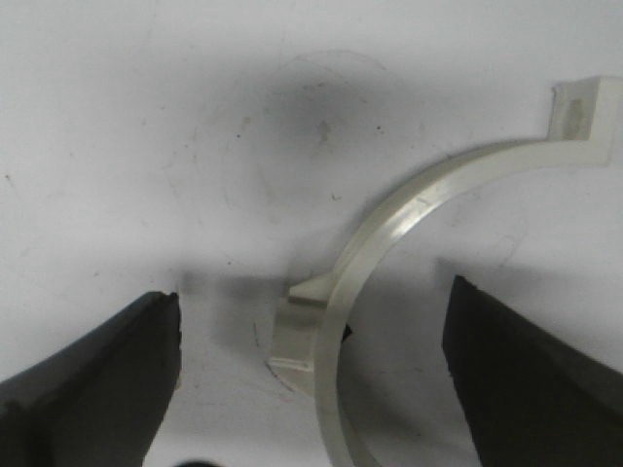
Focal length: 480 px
- What's the depth of the point at (8, 67) in this frame in mm? A rough figure will do.
- 130 millimeters.
- In this picture, how far from the camera is the point at (221, 300) in mm? A rough figure will do.
- 138 millimeters.
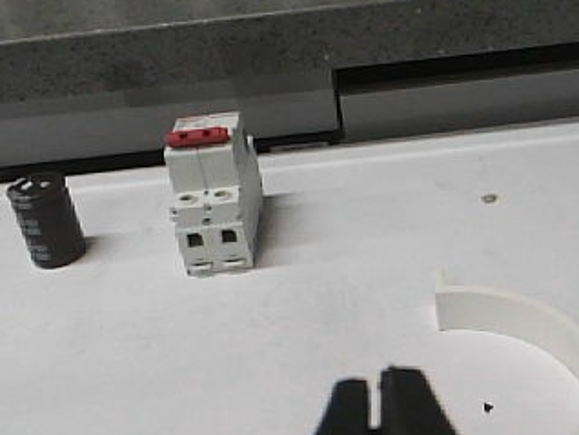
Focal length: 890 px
- What's the depth of the point at (570, 153) in this frame in mm? A rough figure will do.
- 529 millimeters.
- In this picture, how far from the camera is the point at (230, 284) in mm? A rough figure will do.
- 471 millimeters.
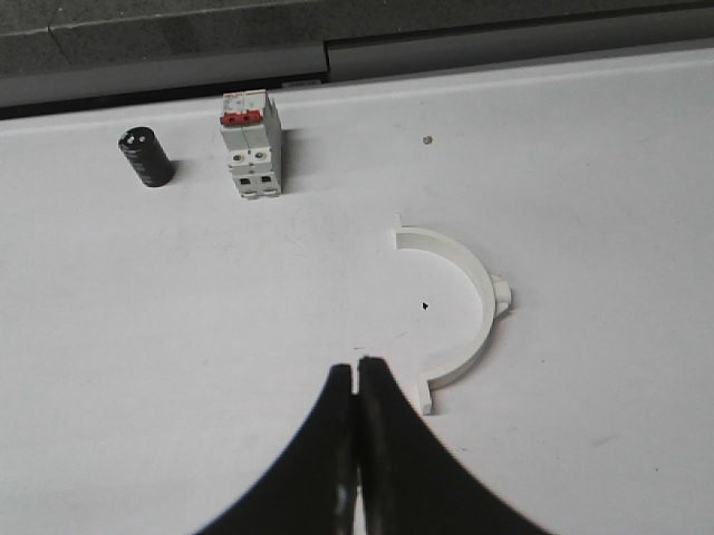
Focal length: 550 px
- What's the depth of the point at (431, 35) in this frame in mm? A rough figure will do.
- 518 millimeters.
- In this picture, how far from the camera is the point at (537, 36) in mm? A rough figure will do.
- 520 millimeters.
